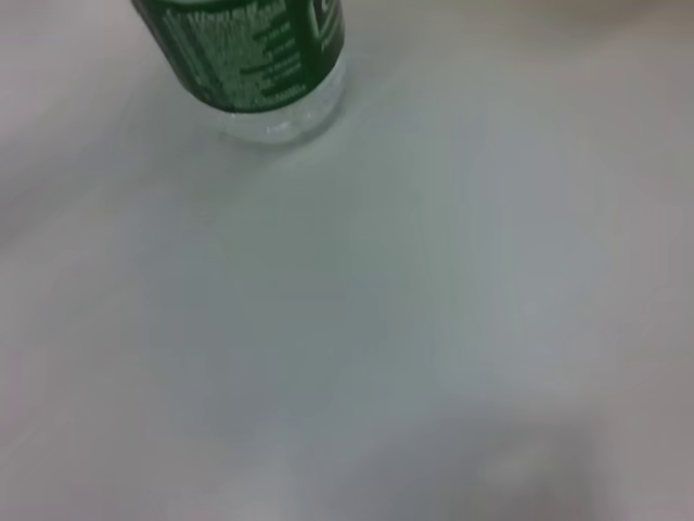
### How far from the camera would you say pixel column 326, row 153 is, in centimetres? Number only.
23.7

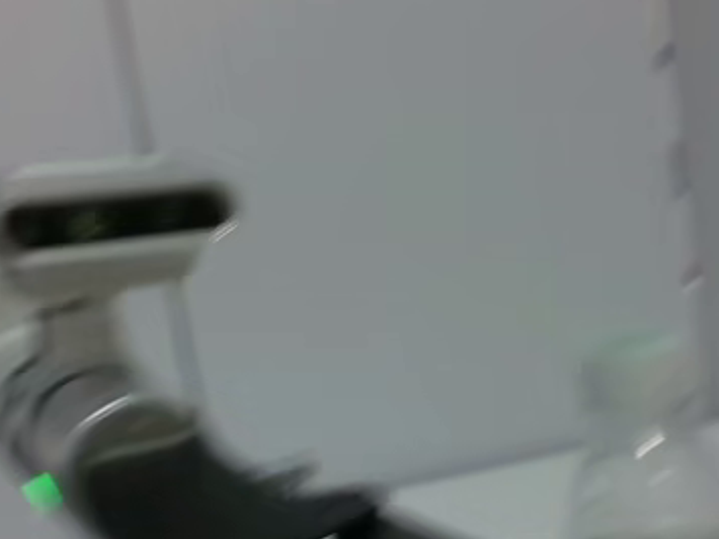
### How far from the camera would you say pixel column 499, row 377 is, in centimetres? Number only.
91.6

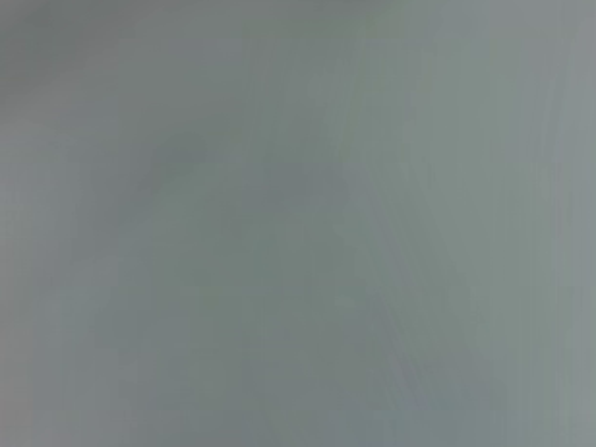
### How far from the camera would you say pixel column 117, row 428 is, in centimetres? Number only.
24.0

